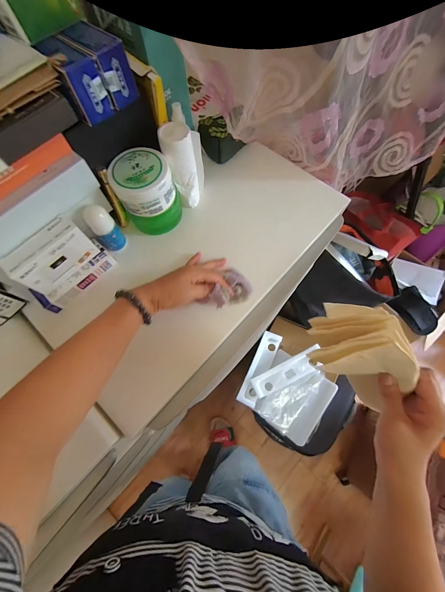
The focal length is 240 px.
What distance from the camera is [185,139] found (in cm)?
37.5

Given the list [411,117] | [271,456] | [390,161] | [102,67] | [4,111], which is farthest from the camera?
[271,456]

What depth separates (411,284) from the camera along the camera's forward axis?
43.65 inches

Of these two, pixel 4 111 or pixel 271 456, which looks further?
pixel 271 456

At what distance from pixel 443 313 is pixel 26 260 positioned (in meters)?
1.446

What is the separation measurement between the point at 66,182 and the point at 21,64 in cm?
12.4

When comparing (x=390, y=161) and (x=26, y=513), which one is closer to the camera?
(x=26, y=513)

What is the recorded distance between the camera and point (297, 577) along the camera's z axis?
9.03 inches

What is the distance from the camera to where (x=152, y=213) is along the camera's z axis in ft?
1.344

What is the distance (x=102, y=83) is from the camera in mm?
301

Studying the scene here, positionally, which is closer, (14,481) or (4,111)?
(14,481)

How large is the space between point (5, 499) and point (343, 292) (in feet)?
2.783

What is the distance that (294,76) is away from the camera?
0.324 meters

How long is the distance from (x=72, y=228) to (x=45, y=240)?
0.126 feet

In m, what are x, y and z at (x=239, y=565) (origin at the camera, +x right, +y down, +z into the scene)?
(0.016, 0.252, 0.228)

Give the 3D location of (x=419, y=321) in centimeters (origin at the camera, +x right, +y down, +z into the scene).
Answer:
(81.9, 10.7, 101.8)

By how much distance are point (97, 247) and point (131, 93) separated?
0.752 feet

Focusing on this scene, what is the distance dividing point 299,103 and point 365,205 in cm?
87.0

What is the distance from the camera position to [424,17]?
1.268 feet

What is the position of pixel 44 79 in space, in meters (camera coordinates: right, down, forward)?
(-0.195, -0.237, 0.268)

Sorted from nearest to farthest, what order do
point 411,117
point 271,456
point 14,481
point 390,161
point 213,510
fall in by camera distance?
point 14,481 → point 213,510 → point 411,117 → point 390,161 → point 271,456

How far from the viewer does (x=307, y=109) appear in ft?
1.199

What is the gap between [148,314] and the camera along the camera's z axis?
339mm
